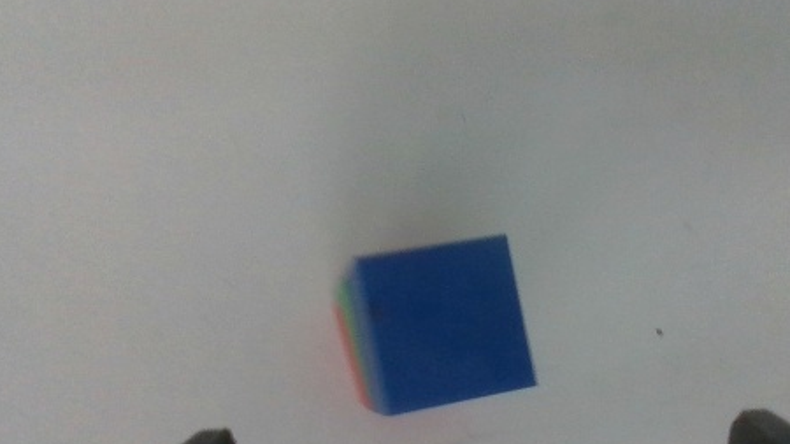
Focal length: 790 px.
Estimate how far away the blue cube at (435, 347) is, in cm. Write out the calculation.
Physical size ≈ 5.1 cm
Edge pixels: (416, 248), (447, 403)
Size in pixels = sqrt((447 - 416)^2 + (403 - 248)^2) = 158 px
Distance = focal length * physical size / size in pixels = 790 * 5.1 / 158 = 25.5 cm
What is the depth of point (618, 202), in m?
0.43
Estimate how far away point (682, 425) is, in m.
0.41
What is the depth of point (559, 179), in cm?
42.1
